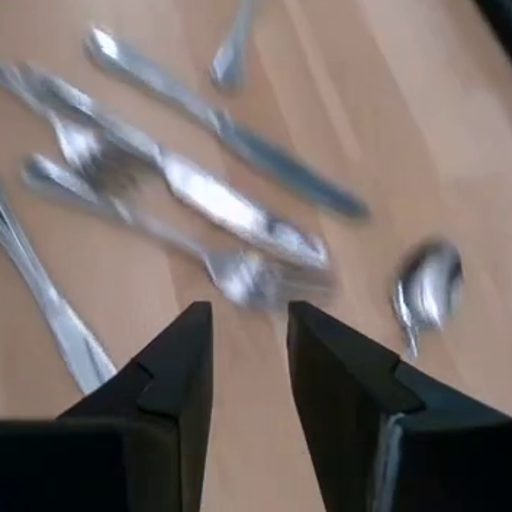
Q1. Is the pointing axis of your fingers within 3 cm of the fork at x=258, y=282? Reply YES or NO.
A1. NO

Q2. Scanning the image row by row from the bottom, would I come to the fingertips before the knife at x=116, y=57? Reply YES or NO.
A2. YES

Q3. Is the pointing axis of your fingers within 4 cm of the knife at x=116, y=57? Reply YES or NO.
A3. NO

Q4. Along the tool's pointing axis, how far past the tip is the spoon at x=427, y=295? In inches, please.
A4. about 6 in

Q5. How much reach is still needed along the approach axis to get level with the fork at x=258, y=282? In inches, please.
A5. about 6 in

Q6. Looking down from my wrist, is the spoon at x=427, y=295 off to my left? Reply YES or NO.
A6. NO

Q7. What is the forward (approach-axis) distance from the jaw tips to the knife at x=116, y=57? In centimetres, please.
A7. about 24 cm

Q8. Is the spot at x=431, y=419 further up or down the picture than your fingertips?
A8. down

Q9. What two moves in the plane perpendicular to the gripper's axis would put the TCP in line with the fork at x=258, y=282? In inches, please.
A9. 1 in to the right, then 2 in down

